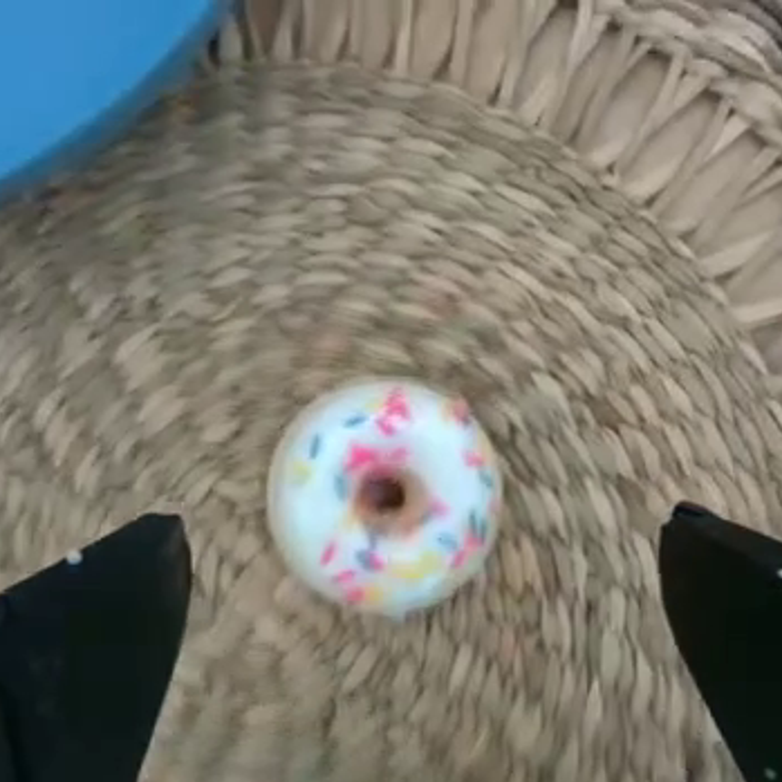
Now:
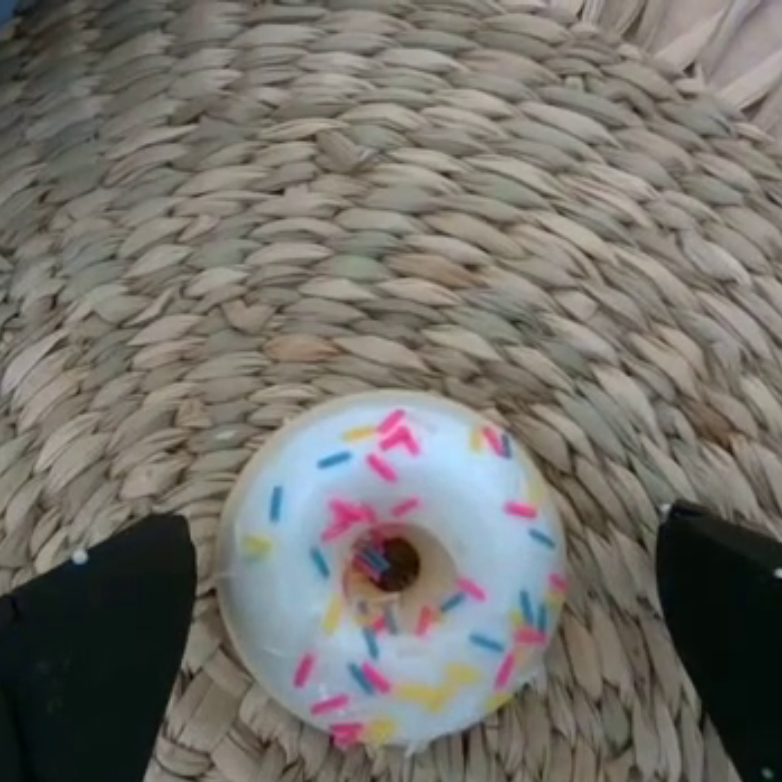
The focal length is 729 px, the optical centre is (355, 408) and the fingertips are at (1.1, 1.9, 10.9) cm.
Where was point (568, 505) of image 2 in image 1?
[507, 464]
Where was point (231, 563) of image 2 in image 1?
[281, 486]
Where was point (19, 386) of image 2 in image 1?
[127, 361]
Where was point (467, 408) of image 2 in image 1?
[442, 394]
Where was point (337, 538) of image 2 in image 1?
[355, 473]
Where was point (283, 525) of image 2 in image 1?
[320, 462]
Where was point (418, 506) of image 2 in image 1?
[406, 455]
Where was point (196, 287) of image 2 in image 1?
[256, 299]
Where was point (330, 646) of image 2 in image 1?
[344, 541]
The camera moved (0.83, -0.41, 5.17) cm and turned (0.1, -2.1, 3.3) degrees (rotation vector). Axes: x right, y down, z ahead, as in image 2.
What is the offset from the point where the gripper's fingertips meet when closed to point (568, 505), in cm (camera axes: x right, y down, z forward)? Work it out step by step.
Same point in image 1: (507, 464)
Lens distortion: small
Corrected for the turn = (507, 464) rotated by (-0.1, 2.1, -3.3) degrees = (538, 456)
Parallax in y = 456 − 505 = -49 px
Pixels from centre = 456 − 408 = 48 px
Depth = (focal length × move down − pixels from centre × move ahead) / parallax = (729 × (-0.41) − 48 × 5.17) / (-49) = (-298.89 − 248.16) / (-49) = -547.05 / (-49) = 11.2 cm
Right of the camera = (x − centre x) × depth / focal length = (568 − 355) × 11.2 / 729 = 3.3 cm
Down from the camera = (y − centre y) × depth / focal length = (505 − 408) × 11.2 / 729 = 1.5 cm
Offset = (right, down, depth) − fingertips = (3.3, 1.5, 11.2) − (1.1, 1.9, 10.9) = (2.2, -0.4, 0.3) cm
Between the fingers? maybe
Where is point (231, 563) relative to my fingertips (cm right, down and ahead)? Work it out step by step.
Same point in image 1: (281, 486)
Lens distortion: small
Corrected for the turn = (281, 486) rotated by (-0.1, 2.1, -3.3) degrees = (313, 490)
Parallax in x = 313 − 231 = 82 px
Pixels from centre = 313 − 355 = -42 px
Depth = (focal length × move right − pixels from centre × move ahead) / parallax = (729 × 0.83 − (-42) × 5.17) / 82 = (605.07 − (-217.14)) / 82 = 822.21 / 82 = 10.0 cm
Right of the camera = (x − centre x) × depth / focal length = (231 − 355) × 10.0 / 729 = -1.7 cm
Down from the camera = (y − centre y) × depth / focal length = (563 − 408) × 10.0 / 729 = 2.1 cm
Offset = (right, down, depth) − fingertips = (-1.7, 2.1, 10.0) − (1.1, 1.9, 10.9) = (-2.8, 0.2, -0.9) cm
Between the fingers? maybe
